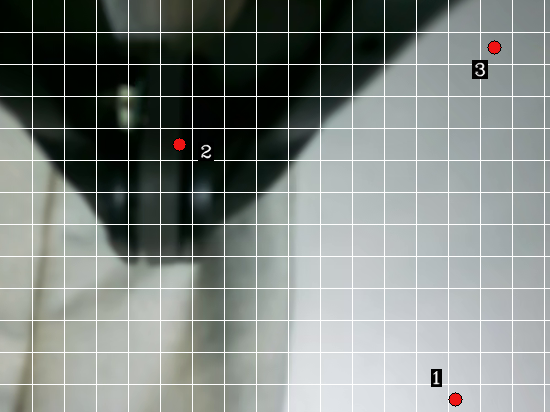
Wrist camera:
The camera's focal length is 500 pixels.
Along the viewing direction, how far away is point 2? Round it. ~9 centimetres
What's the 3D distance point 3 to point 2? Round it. ~9 centimetres
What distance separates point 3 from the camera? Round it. ~14 centimetres
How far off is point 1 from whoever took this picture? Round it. ~13 centimetres
